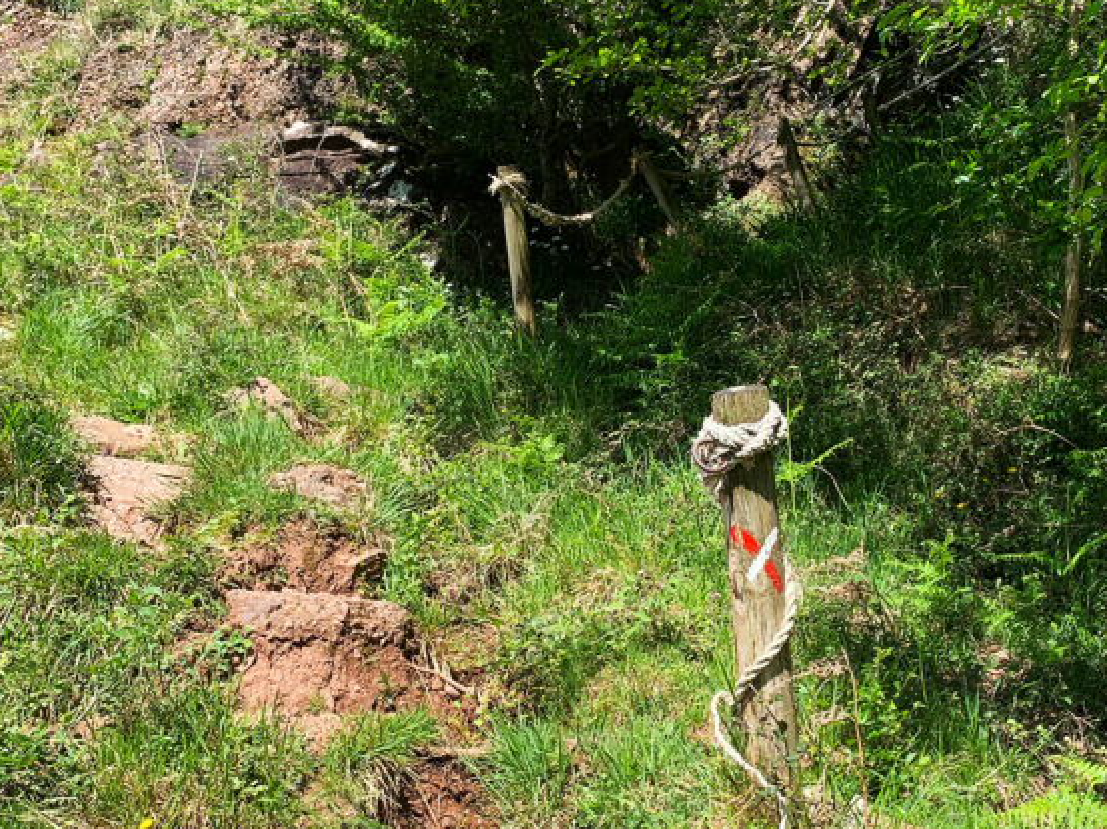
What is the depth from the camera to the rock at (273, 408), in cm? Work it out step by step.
Edge pixels: (227, 394), (308, 427)
Real span parallel to the image plane ≈ 42.6 cm
Span in the image = √((308 - 227)² + (427 - 394)²) = 87 px
Focal length ≈ 1150 px
Depth = focal length · real span / span in the image = 1150 · 42.6 / 87 = 563.1 cm
